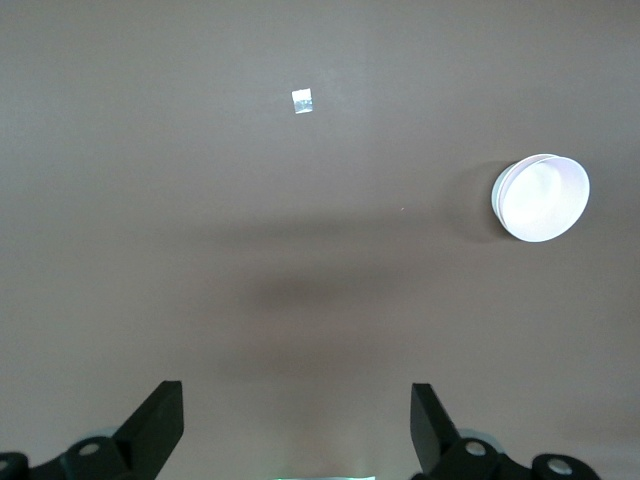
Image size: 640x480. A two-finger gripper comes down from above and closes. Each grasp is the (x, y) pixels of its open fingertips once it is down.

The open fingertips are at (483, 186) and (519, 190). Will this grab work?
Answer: Yes

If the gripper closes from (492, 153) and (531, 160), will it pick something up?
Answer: No

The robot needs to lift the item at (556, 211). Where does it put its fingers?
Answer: [[544, 186], [564, 148]]

